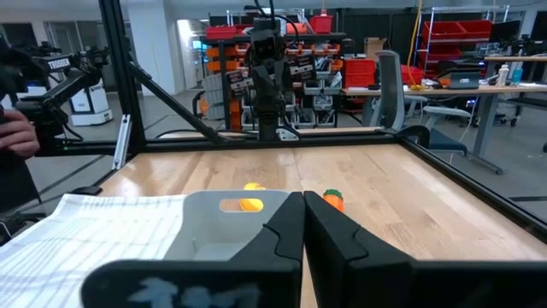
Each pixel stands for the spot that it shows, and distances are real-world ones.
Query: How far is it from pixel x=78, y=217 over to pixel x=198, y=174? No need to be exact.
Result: approximately 23 cm
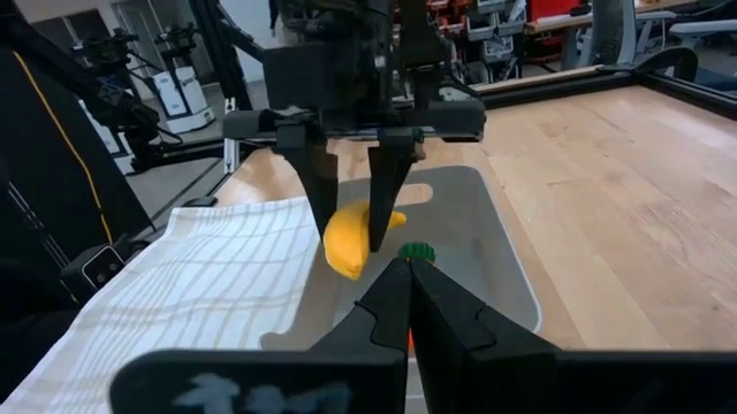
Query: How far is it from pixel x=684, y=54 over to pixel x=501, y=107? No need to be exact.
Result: approximately 29 cm
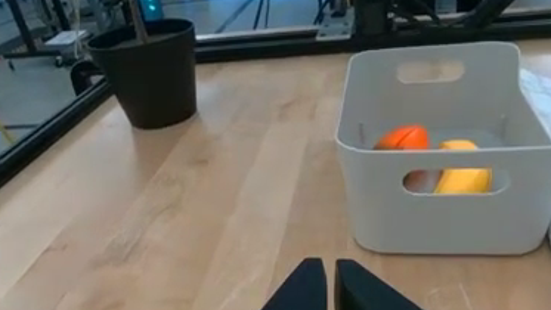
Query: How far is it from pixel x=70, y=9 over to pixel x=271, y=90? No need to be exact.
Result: approximately 426 cm
